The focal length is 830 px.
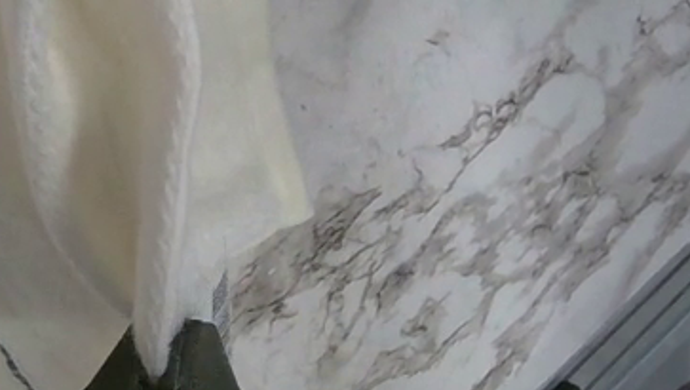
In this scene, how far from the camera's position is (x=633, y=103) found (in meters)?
0.502

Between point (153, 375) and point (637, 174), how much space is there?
1.537 feet

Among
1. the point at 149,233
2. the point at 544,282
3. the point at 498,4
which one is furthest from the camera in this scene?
the point at 544,282

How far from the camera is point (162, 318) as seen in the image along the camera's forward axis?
12.6 cm

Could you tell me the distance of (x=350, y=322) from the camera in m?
0.368

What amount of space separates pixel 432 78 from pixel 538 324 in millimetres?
203

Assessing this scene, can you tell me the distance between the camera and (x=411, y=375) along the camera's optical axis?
0.417m

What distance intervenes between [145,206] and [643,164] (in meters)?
0.455

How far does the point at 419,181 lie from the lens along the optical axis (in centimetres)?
37.5

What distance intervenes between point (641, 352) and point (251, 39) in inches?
17.67

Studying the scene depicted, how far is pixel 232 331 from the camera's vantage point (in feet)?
1.034

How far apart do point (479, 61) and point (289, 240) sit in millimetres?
124

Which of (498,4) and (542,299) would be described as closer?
(498,4)

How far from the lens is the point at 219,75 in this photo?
0.269 m

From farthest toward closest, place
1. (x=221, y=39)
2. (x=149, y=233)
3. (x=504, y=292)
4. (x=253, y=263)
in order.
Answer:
(x=504, y=292) → (x=253, y=263) → (x=221, y=39) → (x=149, y=233)

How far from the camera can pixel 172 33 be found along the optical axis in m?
0.123

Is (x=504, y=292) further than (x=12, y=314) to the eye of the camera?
Yes

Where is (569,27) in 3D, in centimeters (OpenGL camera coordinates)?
(10.6, 8.0, -42.6)

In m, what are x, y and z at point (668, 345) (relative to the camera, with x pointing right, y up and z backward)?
(0.235, -0.112, -0.651)

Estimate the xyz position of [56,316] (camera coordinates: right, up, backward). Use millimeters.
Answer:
(-93, -39, -252)

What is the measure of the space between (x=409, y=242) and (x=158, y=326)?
0.863 feet

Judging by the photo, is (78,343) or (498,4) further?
(498,4)

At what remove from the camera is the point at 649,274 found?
1.950ft
